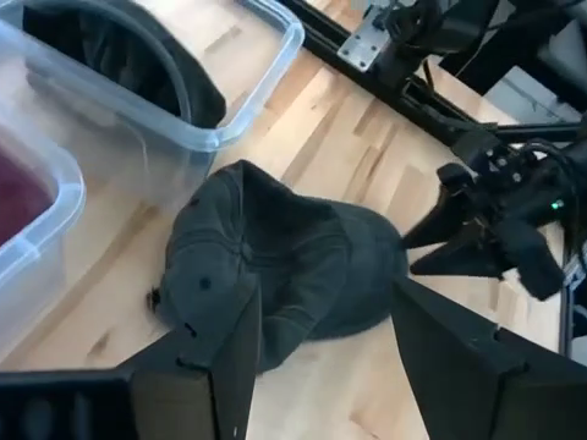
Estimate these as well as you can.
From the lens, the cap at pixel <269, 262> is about 39.5 centimeters away.
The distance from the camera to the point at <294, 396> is 37.9 centimeters.
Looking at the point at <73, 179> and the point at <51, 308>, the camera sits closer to the point at <73, 179>.
